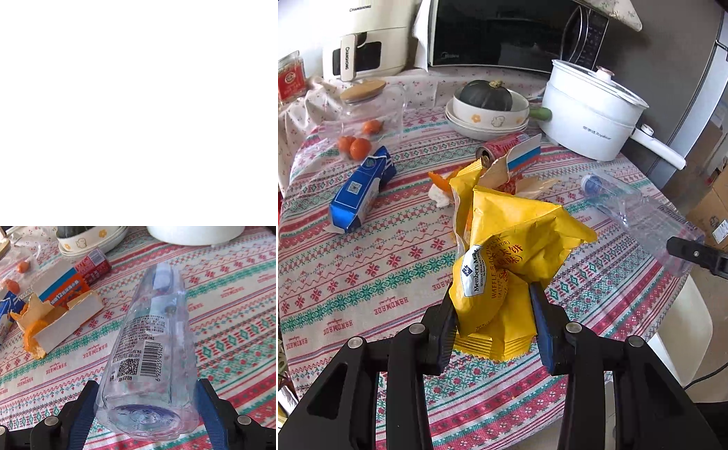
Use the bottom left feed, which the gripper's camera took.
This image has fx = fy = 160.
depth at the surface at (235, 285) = 7.3 inches
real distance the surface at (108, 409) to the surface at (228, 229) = 11.1 inches
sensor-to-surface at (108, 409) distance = 3.8 inches
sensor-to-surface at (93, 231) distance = 9.7 inches
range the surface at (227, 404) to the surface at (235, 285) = 6.6 inches
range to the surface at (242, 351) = 6.1 inches
